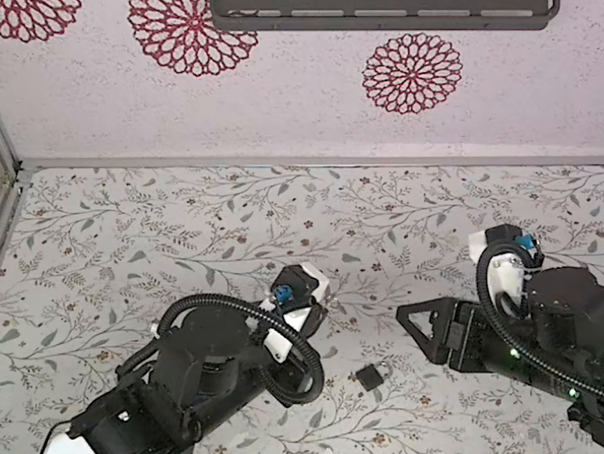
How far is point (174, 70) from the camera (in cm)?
112.8
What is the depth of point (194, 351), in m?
0.524
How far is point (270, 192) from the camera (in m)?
1.198
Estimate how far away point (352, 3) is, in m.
0.949
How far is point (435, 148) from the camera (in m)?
1.276
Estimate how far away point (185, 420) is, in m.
0.547
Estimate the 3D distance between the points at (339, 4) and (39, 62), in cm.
51.2
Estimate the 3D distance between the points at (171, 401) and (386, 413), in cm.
45.6
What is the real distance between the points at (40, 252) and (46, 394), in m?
0.262
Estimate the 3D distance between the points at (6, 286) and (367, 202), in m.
0.613
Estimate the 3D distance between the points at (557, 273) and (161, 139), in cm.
85.4
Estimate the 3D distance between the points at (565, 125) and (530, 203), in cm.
17.6
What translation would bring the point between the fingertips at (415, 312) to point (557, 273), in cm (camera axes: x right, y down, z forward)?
9.1, -5.4, -16.9
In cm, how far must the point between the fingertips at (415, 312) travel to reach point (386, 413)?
25.7
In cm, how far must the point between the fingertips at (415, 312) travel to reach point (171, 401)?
29.9
